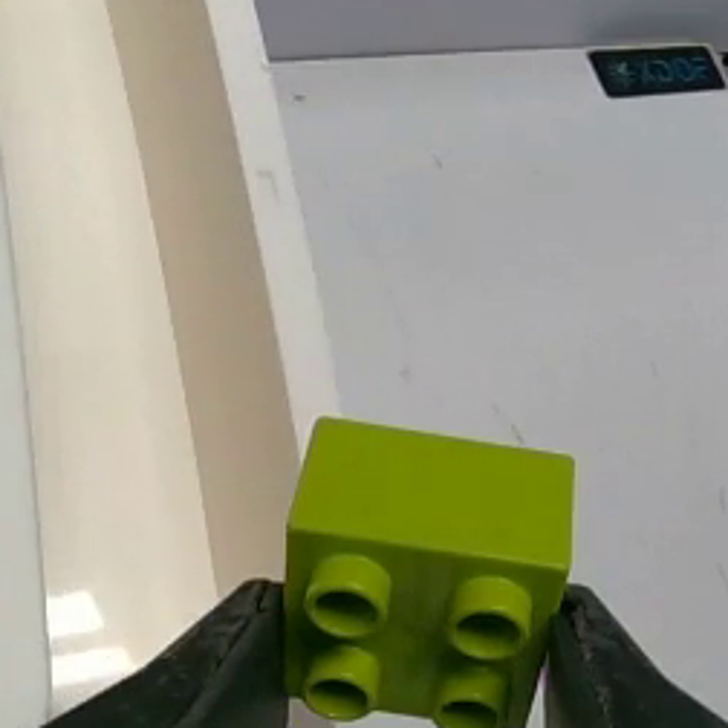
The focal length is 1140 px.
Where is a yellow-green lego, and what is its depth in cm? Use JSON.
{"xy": [426, 541], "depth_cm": 12.5}
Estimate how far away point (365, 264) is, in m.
0.57
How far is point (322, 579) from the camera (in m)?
0.13
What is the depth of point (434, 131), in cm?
61.7
